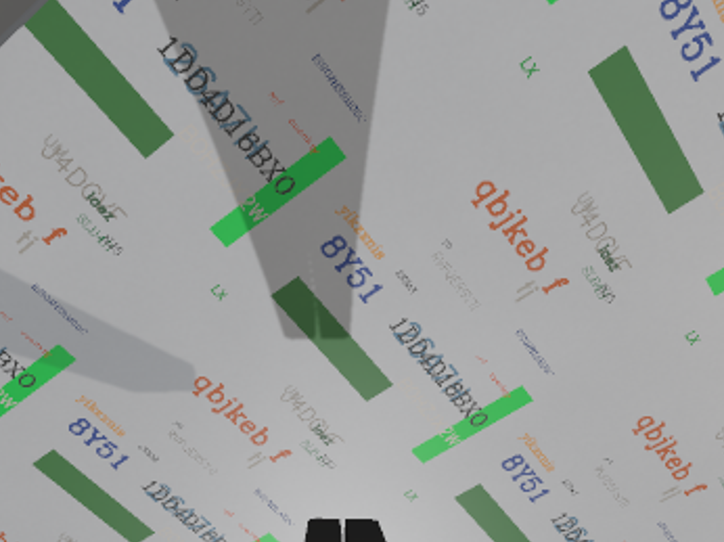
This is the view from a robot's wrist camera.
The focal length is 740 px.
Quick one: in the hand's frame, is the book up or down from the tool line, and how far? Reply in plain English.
0.026 m up in the wrist view.

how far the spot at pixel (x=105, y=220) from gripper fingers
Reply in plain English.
The fingertips are 0.057 m from the spot at pixel (x=105, y=220).

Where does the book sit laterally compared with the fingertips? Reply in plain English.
0.006 m left, approximately.

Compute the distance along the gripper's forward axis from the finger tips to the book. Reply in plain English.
Looks like 0.019 m.

